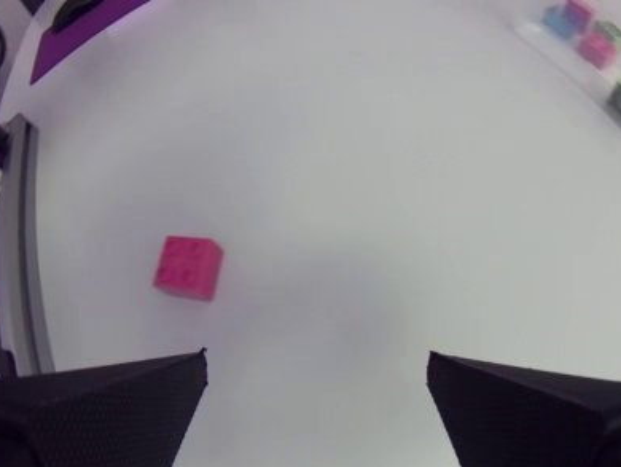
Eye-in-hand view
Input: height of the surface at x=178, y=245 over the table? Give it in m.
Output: 0.016 m
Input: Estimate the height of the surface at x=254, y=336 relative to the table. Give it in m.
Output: 0.000 m
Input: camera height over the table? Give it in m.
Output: 0.188 m
